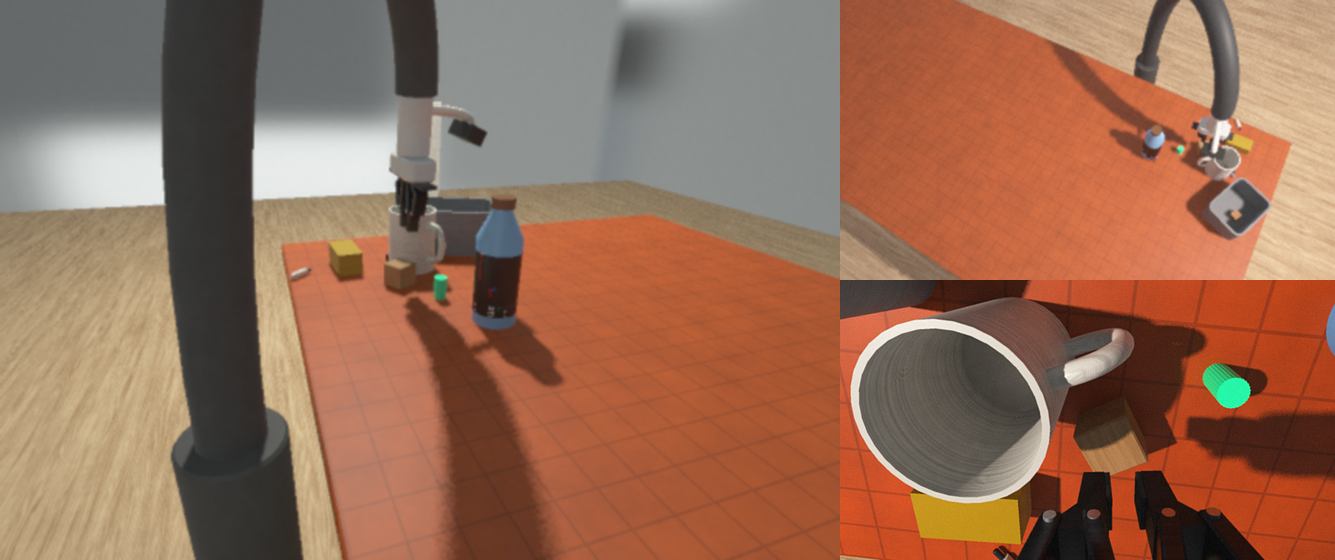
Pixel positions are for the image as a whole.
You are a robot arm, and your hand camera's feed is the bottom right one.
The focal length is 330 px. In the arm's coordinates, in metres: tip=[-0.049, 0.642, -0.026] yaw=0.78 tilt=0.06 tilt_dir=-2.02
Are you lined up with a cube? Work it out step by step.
Cube: at (1111, 437)
Going straight down, the gripper lands at: (1119, 432)
Error right in the image: about -0.004 m
Error up in the image: about -0.004 m
Image right, in the arm's axes = (cos(yaw), sin(yaw)) = (cos(0.78), sin(0.78)) = (0.711, 0.703)
Image up, in the arm's axes = (-sin(yaw), cos(yaw)) = (-0.703, 0.711)
Move = error right * image right + error up * image up = -0.004 * (0.711, 0.703) + (-0.004) * (-0.703, 0.711) = (0.000, -0.006) m
Target = tip + move = (-0.049, 0.642) + (0.000, -0.006) = (-0.049, 0.636) m
Distance to move = sqrt(0.000^2 + (-0.006)^2) = 0.006 m
Lined up (within 0.02 m)? 0.006 < 0.02, so yes
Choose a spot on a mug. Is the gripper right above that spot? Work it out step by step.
Mug: at (974, 395)
Going straight down, the gripper lands at: (1119, 432)
Error right in the image: about -0.094 m
Error up in the image: about 0.014 m
Image right, in the arm's axes = (cos(yaw), sin(yaw)) = (cos(0.78), sin(0.78)) = (0.711, 0.703)
Image up, in the arm's axes = (-sin(yaw), cos(yaw)) = (-0.703, 0.711)
Move = error right * image right + error up * image up = -0.094 * (0.711, 0.703) + 0.014 * (-0.703, 0.711) = (-0.077, -0.056) m
Target = tip + move = (-0.049, 0.642) + (-0.077, -0.056) = (-0.126, 0.586) m
Distance to move = sqrt((-0.077)^2 + (-0.056)^2) = 0.095 m
Lined up (within 0.02 m)? 0.095 >= 0.02, so no
